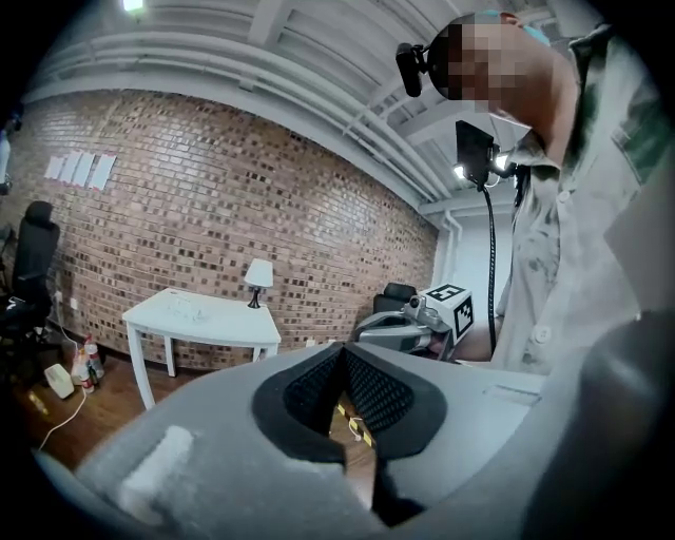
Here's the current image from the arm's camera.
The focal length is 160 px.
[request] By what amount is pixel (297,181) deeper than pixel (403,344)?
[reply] 1.09 m
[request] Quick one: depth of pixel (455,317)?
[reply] 0.20 m
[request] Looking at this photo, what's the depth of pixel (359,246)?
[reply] 1.71 m
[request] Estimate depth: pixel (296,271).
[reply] 1.37 m
